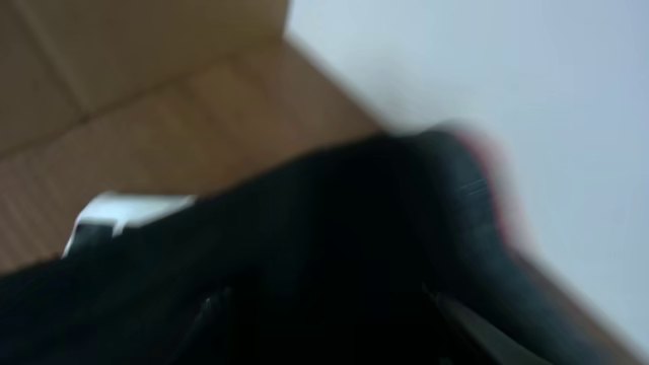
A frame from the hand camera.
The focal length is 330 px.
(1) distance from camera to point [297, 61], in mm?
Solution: About 347 millimeters.
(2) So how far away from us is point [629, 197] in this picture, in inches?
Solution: About 9.0 inches.
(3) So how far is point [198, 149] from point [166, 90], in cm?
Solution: About 6.9 centimeters.
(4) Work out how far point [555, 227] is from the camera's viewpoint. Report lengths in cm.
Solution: About 27.9 centimeters.
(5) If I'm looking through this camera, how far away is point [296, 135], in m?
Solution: About 0.301 meters.
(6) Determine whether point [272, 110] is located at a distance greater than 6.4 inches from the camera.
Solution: Yep.
